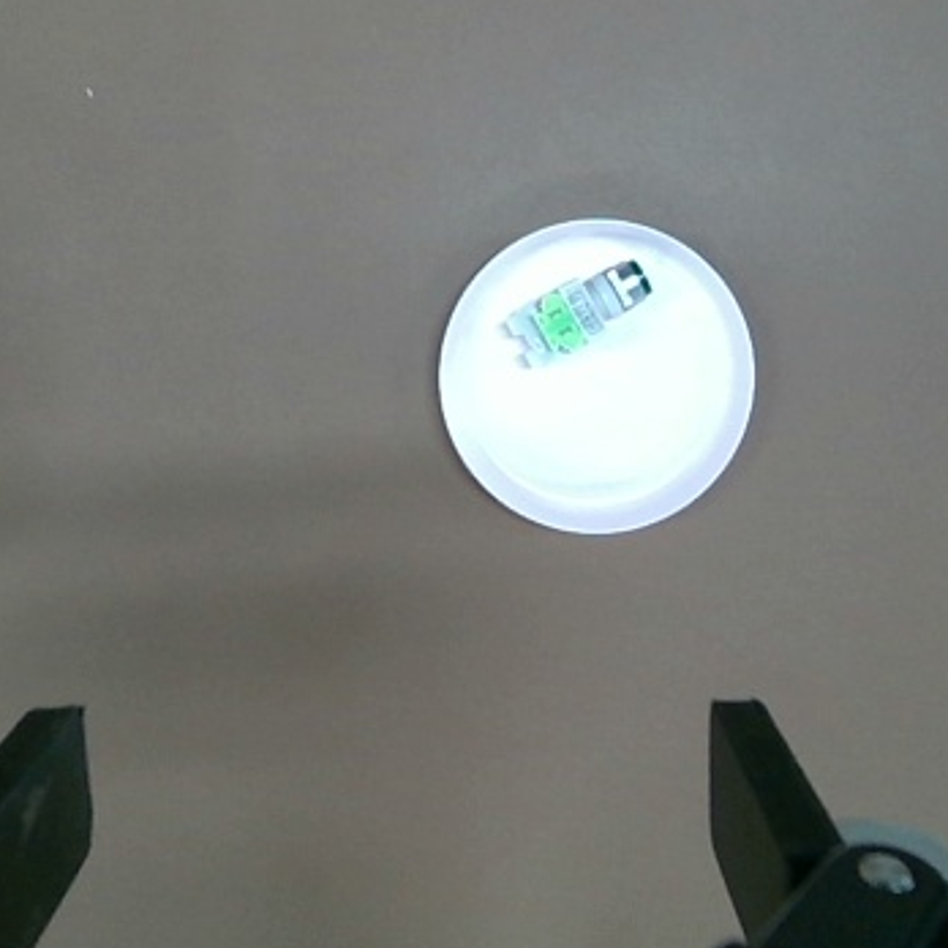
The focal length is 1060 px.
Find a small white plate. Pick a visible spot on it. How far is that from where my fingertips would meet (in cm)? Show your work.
Where the fingertips would meet: pixel (399, 723), depth ≈ 16.4 cm
Small white plate: pixel (600, 442), depth ≈ 63.1 cm
Ahead = object depth - fingertip depth = 63.1 - 16.4 = 46.7 cm
Right of the fingertips ≈ 8.9 cm
Down from the fingertips ≈ 0.2 cm
Straight-line distance = √(ahead² + right² + down²) = √(46.7² + 8.9² + 0.2²) = 47.5 cm
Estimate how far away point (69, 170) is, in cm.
62.7
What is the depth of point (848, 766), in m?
0.643
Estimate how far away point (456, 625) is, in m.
0.639
